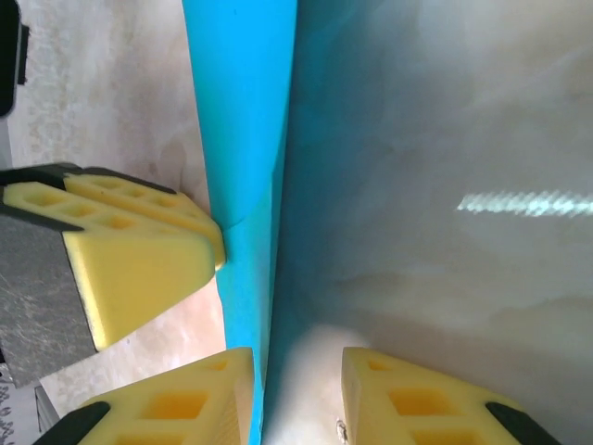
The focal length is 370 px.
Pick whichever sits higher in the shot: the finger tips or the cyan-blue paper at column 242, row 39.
the cyan-blue paper at column 242, row 39
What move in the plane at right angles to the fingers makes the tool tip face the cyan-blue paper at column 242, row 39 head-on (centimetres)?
1.7 cm to the left, then 7.6 cm up
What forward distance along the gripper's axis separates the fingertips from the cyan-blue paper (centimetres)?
5.2 cm
